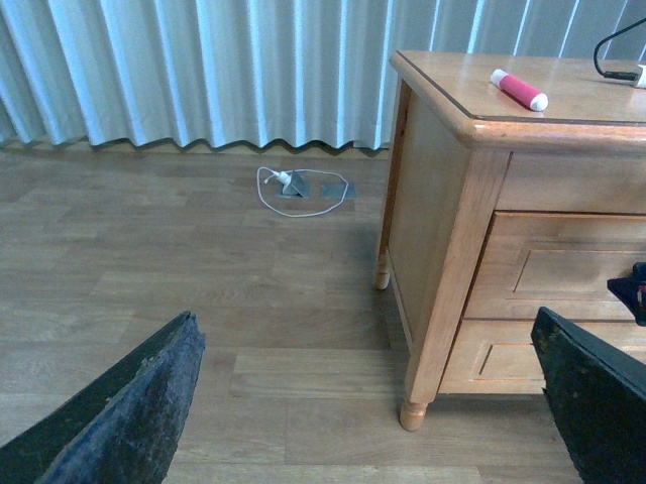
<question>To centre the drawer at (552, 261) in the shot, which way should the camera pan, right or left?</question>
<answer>Right.</answer>
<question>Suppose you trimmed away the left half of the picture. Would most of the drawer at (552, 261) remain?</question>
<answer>Yes.</answer>
